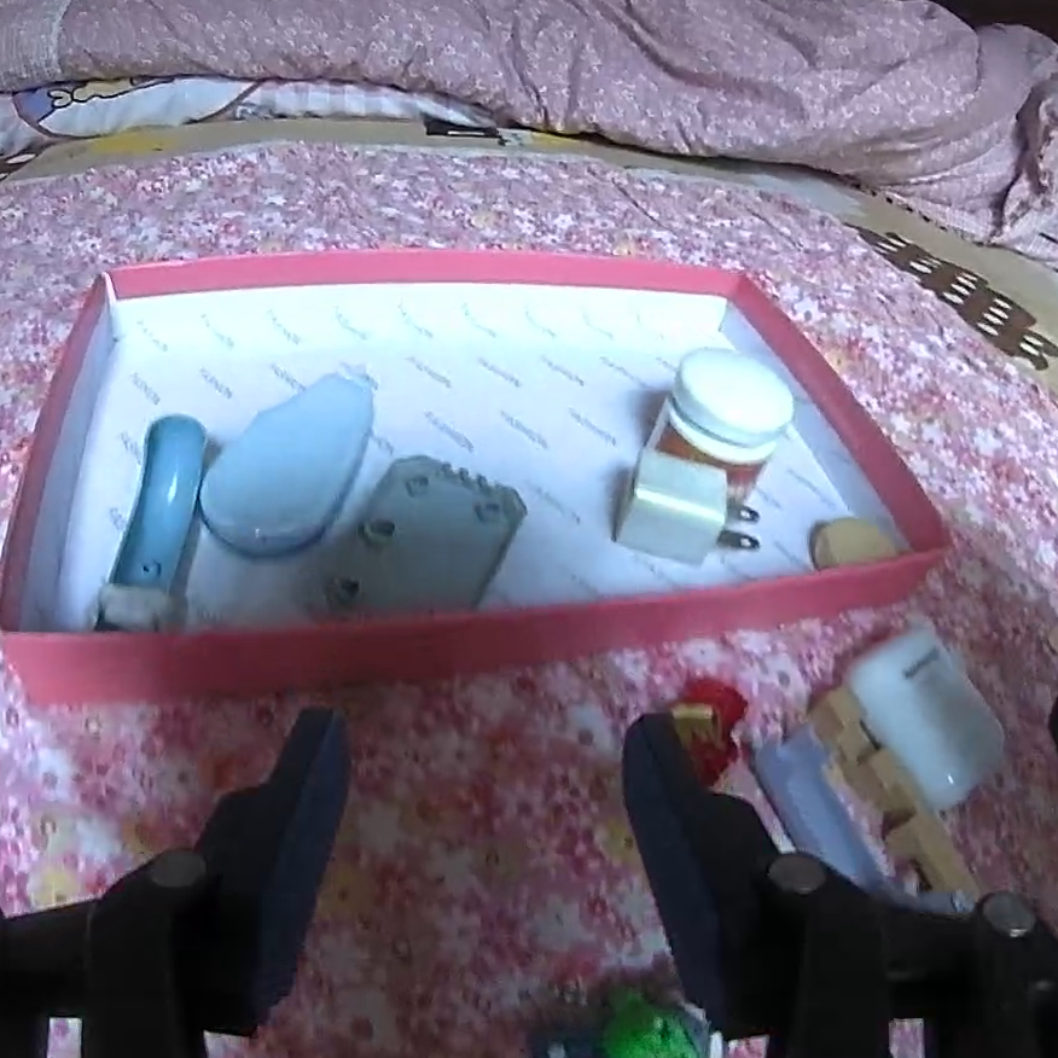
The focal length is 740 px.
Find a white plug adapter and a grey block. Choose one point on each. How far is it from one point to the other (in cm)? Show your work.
White plug adapter: pixel (675, 500), depth ~ 21.0 cm
Grey block: pixel (422, 542), depth ~ 21.2 cm
Gap across the image ~ 7.5 cm
Depth gap = 21.2 - 21.0 = 0.2 cm
Total distance = sqrt(gap across the image**2 + depth gap**2) = sqrt(7.5**2 + 0.2**2) = 7.5 cm
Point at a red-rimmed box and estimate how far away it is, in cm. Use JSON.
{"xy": [464, 651], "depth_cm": 17.8}
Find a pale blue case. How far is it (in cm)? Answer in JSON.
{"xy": [289, 470], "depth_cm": 21.1}
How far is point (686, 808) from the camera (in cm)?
9.1
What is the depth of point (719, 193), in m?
0.56
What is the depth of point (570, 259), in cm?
30.0
